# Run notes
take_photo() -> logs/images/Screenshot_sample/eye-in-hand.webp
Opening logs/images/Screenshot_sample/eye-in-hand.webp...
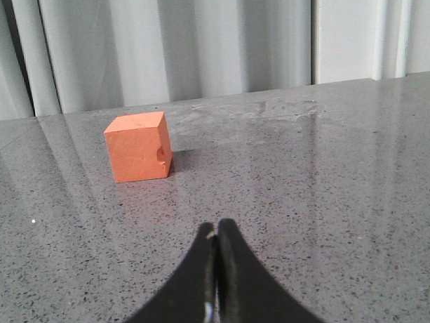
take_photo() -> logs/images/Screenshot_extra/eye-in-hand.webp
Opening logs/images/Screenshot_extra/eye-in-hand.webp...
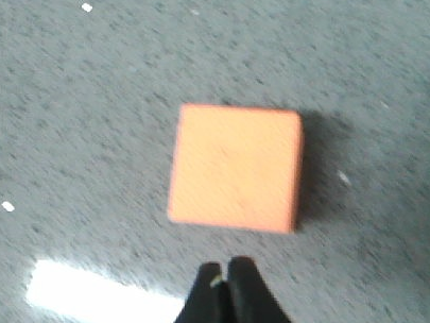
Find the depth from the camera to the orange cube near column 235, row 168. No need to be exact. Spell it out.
twenty-five centimetres
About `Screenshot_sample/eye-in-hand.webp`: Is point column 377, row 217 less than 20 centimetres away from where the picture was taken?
nope
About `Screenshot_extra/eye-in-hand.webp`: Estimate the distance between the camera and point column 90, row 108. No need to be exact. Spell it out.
thirty-four centimetres
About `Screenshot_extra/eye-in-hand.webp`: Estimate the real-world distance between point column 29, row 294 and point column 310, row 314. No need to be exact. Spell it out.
seventeen centimetres
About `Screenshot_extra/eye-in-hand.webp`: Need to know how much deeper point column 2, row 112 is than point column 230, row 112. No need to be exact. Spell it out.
nine centimetres
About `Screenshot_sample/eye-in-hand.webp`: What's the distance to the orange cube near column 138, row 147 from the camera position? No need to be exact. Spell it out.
thirty-eight centimetres
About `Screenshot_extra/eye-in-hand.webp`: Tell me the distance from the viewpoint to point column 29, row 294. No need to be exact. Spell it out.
thirty-three centimetres
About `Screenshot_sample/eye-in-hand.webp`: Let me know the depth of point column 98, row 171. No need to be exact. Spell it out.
forty-three centimetres
